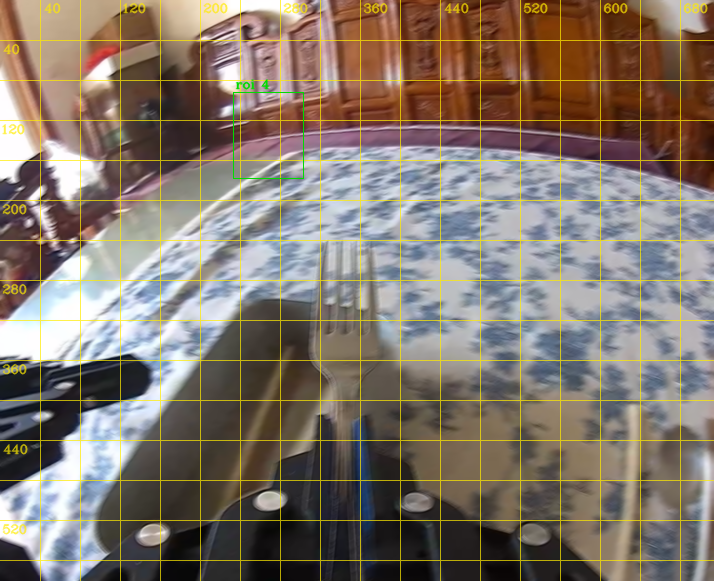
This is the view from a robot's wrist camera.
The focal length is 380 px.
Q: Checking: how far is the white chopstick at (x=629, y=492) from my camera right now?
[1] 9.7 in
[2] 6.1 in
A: 2
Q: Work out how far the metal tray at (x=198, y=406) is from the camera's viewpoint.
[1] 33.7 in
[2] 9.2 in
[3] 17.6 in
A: 2
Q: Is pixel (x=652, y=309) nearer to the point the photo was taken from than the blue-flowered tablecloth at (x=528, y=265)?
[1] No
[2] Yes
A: 2
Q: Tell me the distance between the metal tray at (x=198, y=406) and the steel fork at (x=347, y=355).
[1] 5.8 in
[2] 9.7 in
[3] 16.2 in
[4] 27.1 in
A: 1
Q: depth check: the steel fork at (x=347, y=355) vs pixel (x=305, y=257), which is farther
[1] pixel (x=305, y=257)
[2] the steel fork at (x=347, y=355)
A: 1
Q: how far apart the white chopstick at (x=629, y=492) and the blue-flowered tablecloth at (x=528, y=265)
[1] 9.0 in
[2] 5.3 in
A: 1
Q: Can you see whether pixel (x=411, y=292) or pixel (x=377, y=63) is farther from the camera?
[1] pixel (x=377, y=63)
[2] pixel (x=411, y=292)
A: 1
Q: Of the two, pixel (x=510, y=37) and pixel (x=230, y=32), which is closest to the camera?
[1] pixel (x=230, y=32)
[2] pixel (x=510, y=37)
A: 2
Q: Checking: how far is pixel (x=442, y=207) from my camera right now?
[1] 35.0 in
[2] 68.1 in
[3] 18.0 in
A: 3
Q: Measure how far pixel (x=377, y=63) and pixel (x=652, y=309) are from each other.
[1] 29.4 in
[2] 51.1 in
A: 2
